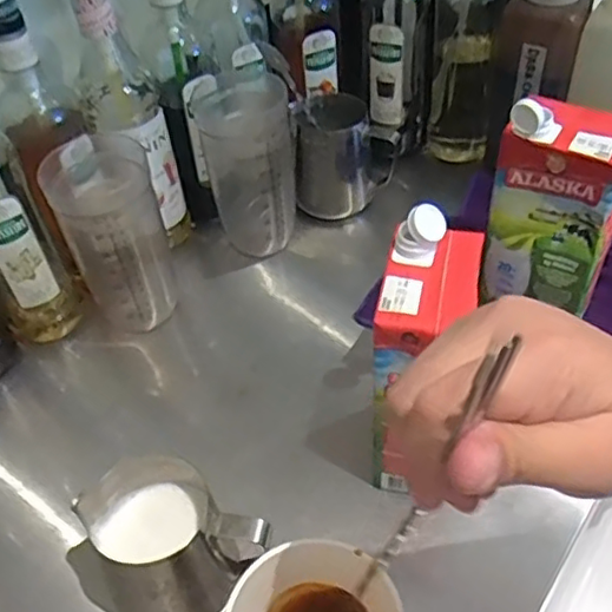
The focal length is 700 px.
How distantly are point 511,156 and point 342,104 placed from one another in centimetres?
26.1

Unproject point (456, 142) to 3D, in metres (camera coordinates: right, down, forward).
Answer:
(0.186, -0.202, 0.861)

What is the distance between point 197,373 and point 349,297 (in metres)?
0.200

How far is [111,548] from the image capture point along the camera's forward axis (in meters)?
0.467

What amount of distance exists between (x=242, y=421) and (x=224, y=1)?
18.24 inches

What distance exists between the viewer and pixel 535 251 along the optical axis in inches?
23.72

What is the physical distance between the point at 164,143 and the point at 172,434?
13.20 inches

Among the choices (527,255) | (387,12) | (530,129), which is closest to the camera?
(530,129)

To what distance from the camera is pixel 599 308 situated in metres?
0.648

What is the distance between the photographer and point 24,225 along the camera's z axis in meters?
0.604

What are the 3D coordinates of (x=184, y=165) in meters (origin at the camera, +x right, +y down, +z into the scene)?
(-0.130, -0.151, 0.757)

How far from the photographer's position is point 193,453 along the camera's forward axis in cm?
83.3

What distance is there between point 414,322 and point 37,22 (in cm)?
54.8

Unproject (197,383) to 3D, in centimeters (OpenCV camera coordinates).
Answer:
(-12.6, 9.1, 81.8)

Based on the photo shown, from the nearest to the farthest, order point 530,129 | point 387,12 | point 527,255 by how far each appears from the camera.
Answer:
point 530,129 < point 527,255 < point 387,12

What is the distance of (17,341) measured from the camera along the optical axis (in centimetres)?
69.6

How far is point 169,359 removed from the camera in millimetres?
805

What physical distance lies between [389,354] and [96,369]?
44.6cm

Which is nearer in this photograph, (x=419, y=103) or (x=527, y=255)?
(x=527, y=255)

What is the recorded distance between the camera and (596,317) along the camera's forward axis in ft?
2.118

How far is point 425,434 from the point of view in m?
0.200

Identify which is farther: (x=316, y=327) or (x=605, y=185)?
(x=316, y=327)
